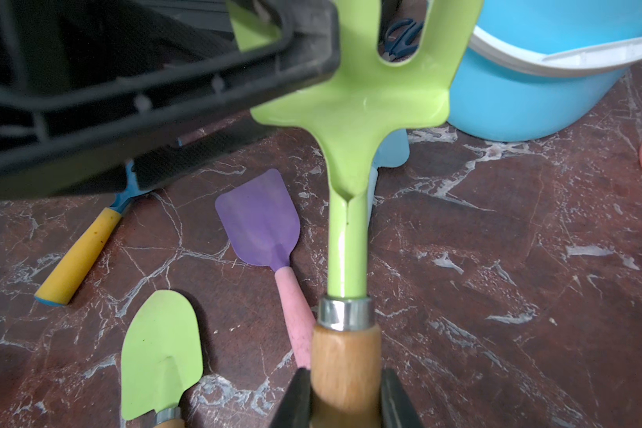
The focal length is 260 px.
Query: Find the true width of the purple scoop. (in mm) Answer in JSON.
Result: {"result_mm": 70}
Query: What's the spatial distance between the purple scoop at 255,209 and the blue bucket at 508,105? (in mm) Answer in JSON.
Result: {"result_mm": 250}
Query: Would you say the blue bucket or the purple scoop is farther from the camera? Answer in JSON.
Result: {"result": "purple scoop"}
